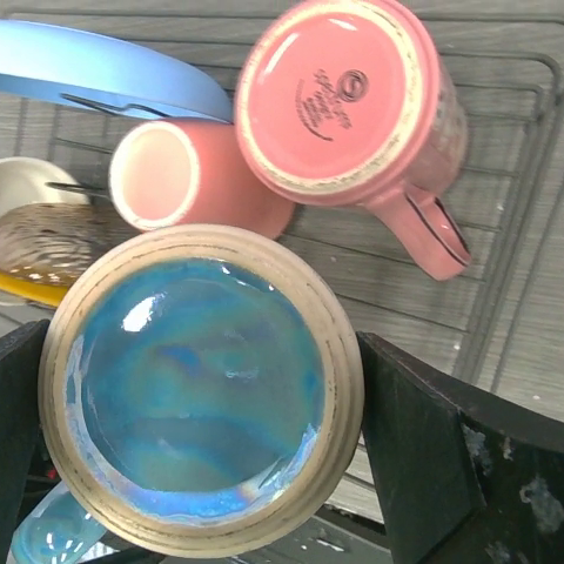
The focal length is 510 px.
Q1. To slide the blue mug at pixel (197, 388) horizontally in the image until it touches the speckled pink mug at pixel (338, 100), which way does the blue mug at pixel (197, 388) move, right or left?
A1. right

Q2. Which side, left or right, should the arm veer to avoid clipping the blue mug at pixel (197, 388)?
A2. right

Q3. If the photo is rotated 90 degrees clockwise, which ends up farther left: the speckled pink mug at pixel (338, 100) or the blue mug at pixel (197, 388)?
A3. the blue mug

